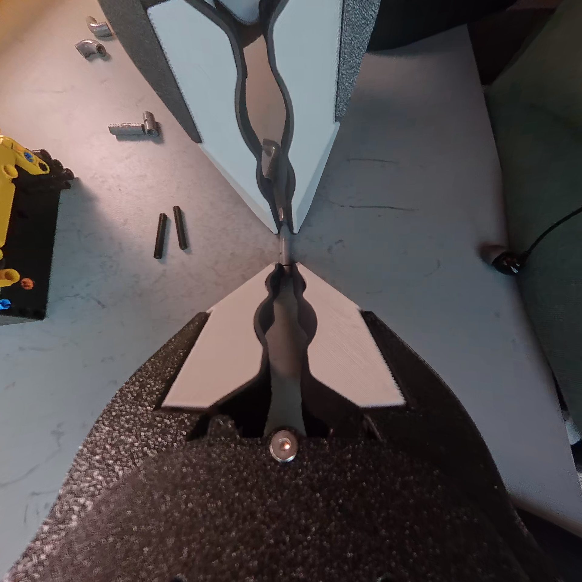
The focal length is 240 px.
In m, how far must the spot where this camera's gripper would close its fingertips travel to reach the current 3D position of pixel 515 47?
0.267

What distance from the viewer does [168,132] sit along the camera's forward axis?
0.182 metres

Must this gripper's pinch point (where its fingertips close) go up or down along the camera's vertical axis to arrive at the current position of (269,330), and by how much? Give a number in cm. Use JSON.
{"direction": "down", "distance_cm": 3.8}

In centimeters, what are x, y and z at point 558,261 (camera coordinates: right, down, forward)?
(14.0, -1.5, 12.7)

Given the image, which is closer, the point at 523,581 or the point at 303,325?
the point at 523,581

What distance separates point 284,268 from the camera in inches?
6.05

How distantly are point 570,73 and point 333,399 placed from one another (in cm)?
21.0

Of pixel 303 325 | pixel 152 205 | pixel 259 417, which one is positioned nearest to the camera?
pixel 303 325

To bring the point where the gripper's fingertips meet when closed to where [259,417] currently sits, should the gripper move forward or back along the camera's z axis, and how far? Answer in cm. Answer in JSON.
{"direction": "back", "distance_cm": 1.9}

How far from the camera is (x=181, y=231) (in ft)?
0.518

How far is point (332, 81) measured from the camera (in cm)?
9.6

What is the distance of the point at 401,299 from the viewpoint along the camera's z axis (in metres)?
0.150

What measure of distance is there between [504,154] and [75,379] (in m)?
0.306

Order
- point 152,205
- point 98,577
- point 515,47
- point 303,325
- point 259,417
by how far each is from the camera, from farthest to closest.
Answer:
point 515,47, point 152,205, point 259,417, point 303,325, point 98,577

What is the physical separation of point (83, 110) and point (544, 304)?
335 millimetres

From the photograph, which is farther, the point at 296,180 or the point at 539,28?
the point at 539,28

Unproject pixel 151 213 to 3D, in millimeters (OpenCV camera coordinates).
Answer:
(-95, -53, 166)

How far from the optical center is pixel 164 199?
169 mm

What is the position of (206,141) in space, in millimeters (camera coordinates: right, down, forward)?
(-37, -66, 108)

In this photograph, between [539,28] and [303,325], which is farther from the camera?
[539,28]

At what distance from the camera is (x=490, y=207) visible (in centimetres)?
16.3

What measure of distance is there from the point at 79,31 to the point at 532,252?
378 mm

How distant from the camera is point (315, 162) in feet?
0.388

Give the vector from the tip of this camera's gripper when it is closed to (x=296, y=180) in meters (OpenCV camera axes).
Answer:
(0.003, -0.041, -0.029)

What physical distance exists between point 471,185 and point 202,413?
20.7cm

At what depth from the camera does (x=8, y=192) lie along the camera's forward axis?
130mm

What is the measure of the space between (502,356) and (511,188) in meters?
0.106
